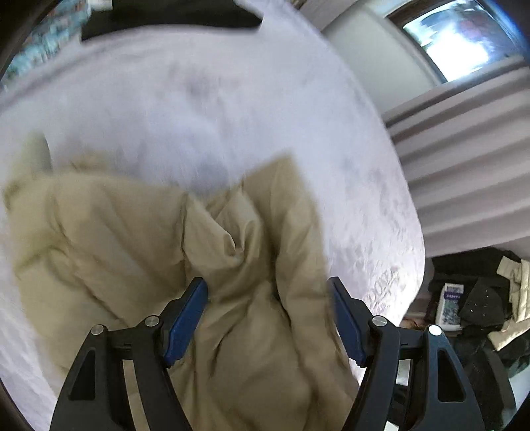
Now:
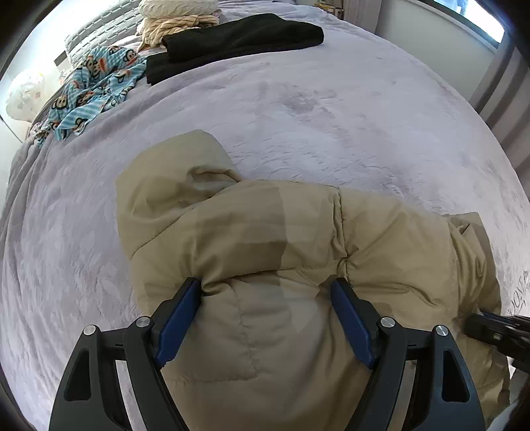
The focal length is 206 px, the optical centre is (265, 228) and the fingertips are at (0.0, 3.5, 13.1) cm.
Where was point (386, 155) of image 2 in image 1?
[260, 149]
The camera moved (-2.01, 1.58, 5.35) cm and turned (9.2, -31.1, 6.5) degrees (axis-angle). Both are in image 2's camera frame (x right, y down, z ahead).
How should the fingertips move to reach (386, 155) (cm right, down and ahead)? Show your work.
Match in image 1: (260, 149)
Lens distortion: too large to triangulate
Estimated depth ≈ 23.1 cm
Right of the camera ≈ 16.4 cm
Down from the camera ≈ -9.9 cm
Offset = (right, down, depth) − fingertips = (16.4, -9.9, 23.1) − (0.0, 3.5, 13.1) = (16.4, -13.4, 10.0) cm
Between the fingers? no
